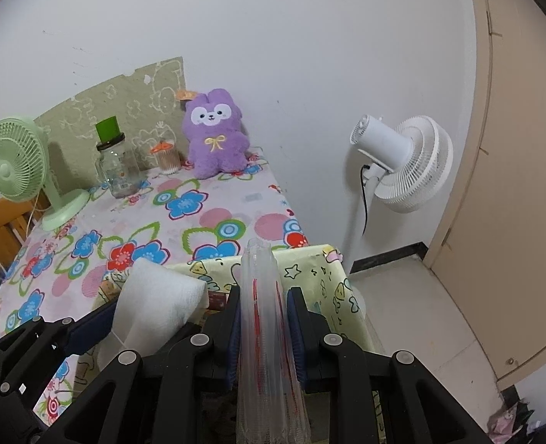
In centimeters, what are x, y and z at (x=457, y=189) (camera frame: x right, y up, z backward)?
(84.8, 16.4, -84.0)

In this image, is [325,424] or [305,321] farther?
[325,424]

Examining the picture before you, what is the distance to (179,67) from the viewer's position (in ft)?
1.513

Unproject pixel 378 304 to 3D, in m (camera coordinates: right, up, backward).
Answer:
(0.513, -0.391, -1.015)

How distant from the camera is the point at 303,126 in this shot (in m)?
0.637

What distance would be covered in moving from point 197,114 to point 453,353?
52.49 inches

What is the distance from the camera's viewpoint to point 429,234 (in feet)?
3.637

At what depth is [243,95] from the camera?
0.548 m

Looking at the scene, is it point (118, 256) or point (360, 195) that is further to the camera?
point (360, 195)

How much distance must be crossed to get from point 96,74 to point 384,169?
80.6 cm

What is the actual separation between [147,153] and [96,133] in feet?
0.558

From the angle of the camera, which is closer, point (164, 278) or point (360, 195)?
point (164, 278)

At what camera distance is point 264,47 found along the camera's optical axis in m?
0.480

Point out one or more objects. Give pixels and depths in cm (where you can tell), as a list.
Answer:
- yellow cartoon-print bin (316, 274): 19.1 cm
- clear plastic bag (267, 340)

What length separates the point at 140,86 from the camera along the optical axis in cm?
45.9

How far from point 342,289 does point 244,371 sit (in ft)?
0.302

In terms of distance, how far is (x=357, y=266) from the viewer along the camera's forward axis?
3.723 feet

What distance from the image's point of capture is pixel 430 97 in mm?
631
